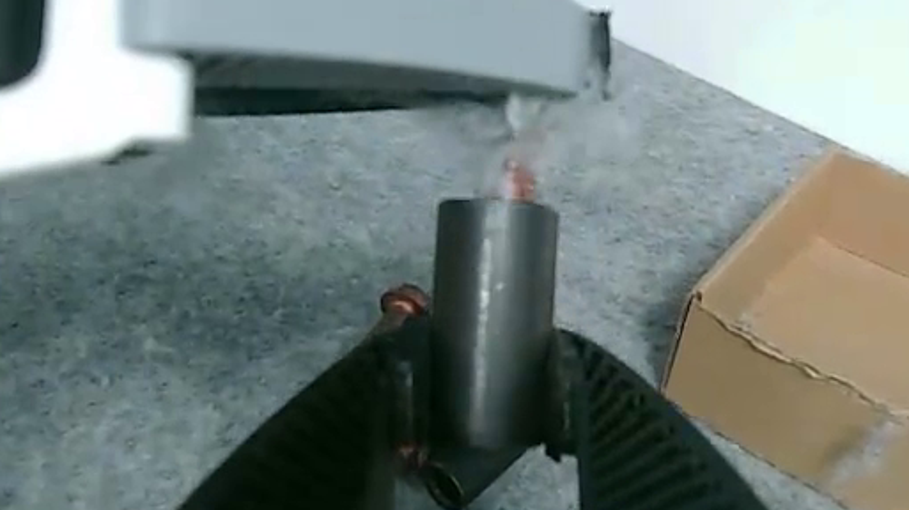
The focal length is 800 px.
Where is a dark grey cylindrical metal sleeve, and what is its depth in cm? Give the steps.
Position in the image: (495, 264)
Endpoints: (485, 447), (498, 201)
Size in the image = √((498 − 485)² + (447 − 201)²) = 246 px
True size ≈ 3.2 cm
Depth = focal length × true size / size in the image = 800 × 3.2 / 246 = 10.4 cm
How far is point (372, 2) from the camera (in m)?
0.080
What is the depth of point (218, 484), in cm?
8.5
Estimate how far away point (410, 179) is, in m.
0.402
